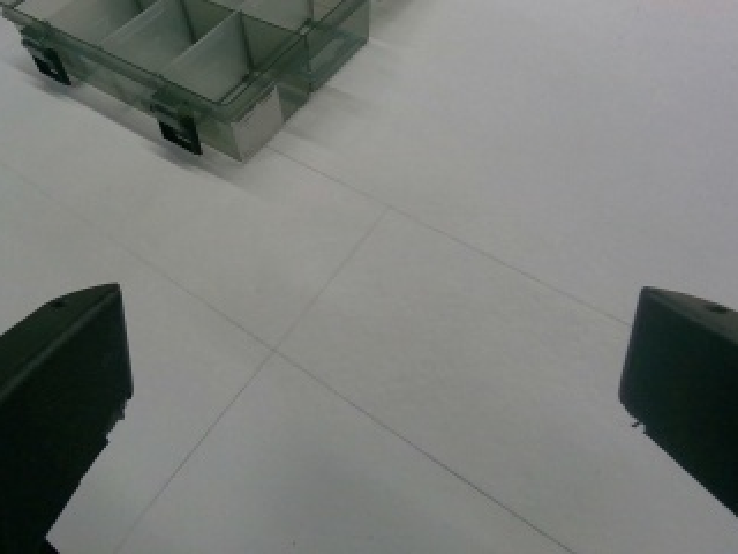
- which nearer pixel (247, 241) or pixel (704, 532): Pixel (704, 532).
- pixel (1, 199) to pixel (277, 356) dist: 18.9 cm.
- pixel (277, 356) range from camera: 21.6 cm.
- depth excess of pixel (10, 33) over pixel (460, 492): 14.9 cm.
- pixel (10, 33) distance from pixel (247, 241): 27.1 cm.
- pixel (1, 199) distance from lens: 26.3 cm.
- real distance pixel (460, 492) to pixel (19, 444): 16.4 cm.
